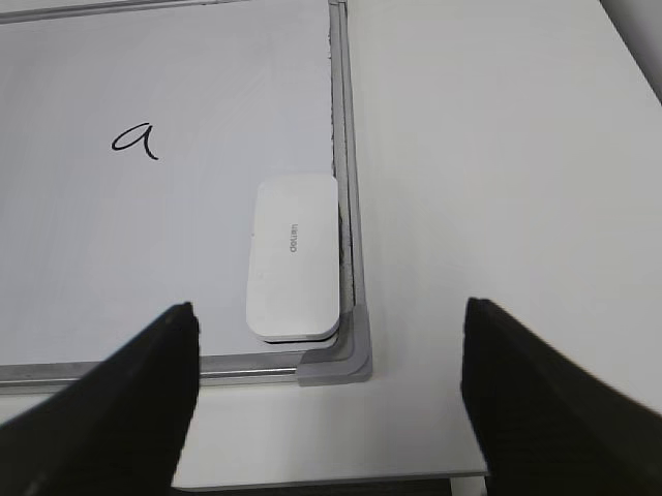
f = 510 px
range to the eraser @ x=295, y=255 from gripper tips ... 23.0 cm
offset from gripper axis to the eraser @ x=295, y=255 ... 1.9 cm left and 8.8 cm down
